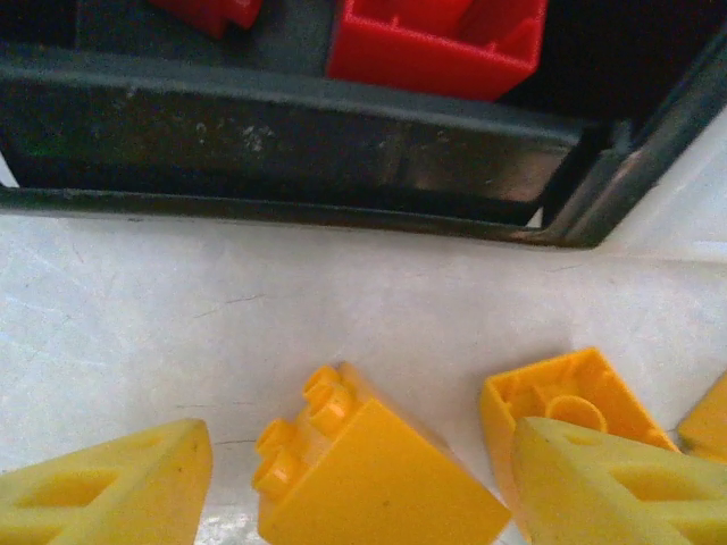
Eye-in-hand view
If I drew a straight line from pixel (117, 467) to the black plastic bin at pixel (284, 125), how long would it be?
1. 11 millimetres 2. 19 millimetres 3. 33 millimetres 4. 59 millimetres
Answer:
4
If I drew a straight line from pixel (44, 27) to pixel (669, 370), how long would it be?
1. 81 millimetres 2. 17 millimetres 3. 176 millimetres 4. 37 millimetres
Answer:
3
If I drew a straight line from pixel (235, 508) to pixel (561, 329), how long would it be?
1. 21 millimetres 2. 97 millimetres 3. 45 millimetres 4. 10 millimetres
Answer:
2
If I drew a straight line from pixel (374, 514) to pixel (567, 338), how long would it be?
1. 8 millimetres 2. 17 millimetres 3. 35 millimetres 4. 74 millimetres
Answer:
4
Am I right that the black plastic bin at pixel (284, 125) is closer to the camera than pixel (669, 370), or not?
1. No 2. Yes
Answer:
2
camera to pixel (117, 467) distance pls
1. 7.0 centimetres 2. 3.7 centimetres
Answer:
1
